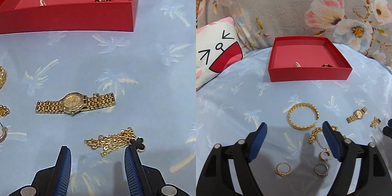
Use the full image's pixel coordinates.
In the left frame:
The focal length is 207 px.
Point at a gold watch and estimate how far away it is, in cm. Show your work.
Position in the image: (76, 102)
Edges: (35, 111), (113, 95)
Size in pixels = sqrt((113 - 35)^2 + (111 - 95)^2) = 80 px
Actual size ≈ 7.6 cm
Distance from the camera = focal length * actual size / size in pixels = 207 * 7.6 / 80 = 19.7 cm
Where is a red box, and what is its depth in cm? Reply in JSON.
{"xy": [62, 16], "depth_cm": 26.3}
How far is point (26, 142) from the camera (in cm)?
17.3
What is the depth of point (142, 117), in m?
0.176
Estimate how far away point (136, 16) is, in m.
0.280
